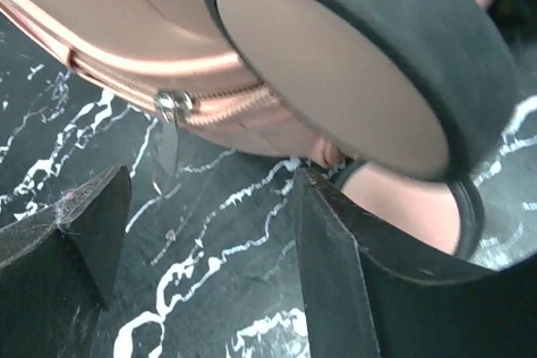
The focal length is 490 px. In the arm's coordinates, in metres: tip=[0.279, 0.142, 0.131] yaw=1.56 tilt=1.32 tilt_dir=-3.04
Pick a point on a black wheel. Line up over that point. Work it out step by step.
Black wheel: at (350, 23)
Where the gripper would land: (310, 240)
Error right in the image ≈ 0.057 m
Error up in the image ≈ -0.009 m, ignoring height (the point only appears above the landing spot because of the viewpoint)
Image right, in the arm's axes = (cos(yaw), sin(yaw)) = (cos(1.56), sin(1.56)) = (0.011, 1.000)
Image up, in the arm's axes = (-sin(yaw), cos(yaw)) = (-1.000, 0.011)
Move = error right × image right + error up × image up = 0.057 × (0.011, 1.000) + (-0.009) × (-1.000, 0.011) = (0.010, 0.057) m
Goal = tip + move = (0.279, 0.142) + (0.010, 0.057) = (0.289, 0.199) m
Length of the move = √(0.010² + 0.057²) = 0.058 m
Lined up already (within 0.02 m)? 0.058 ≥ 0.02, so no
